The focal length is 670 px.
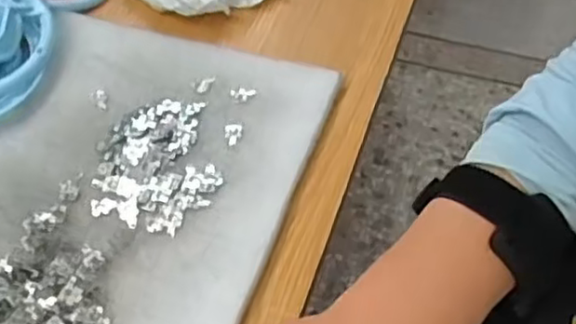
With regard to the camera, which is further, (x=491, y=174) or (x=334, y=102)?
(x=334, y=102)

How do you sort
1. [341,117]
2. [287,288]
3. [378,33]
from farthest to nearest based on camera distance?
[378,33] > [341,117] > [287,288]

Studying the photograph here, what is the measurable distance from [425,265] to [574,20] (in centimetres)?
121.5

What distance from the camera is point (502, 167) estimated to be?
0.293 meters

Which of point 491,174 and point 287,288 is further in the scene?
point 287,288

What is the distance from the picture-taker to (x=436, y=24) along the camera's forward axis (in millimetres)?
1371

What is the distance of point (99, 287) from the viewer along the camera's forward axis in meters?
0.373

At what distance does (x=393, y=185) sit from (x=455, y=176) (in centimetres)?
89.8

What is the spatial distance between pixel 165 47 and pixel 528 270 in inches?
11.36

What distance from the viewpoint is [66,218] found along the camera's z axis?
1.308 ft

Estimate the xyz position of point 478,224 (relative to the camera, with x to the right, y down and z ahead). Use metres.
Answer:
(0.084, 0.028, 0.285)

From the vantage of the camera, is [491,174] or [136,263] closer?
[491,174]

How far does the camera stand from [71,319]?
1.187 ft

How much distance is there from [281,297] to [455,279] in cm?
12.3

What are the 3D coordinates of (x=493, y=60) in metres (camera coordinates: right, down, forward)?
(0.416, -0.203, 1.301)

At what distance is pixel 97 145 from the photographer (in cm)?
42.3

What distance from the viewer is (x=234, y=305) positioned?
1.187ft

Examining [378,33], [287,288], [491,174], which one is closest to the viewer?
[491,174]

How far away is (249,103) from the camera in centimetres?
43.6

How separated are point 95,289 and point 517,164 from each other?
23.2 centimetres

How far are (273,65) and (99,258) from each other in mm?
165

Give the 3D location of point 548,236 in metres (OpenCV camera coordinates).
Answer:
(0.118, 0.033, 0.289)

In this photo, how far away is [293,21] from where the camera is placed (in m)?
0.487
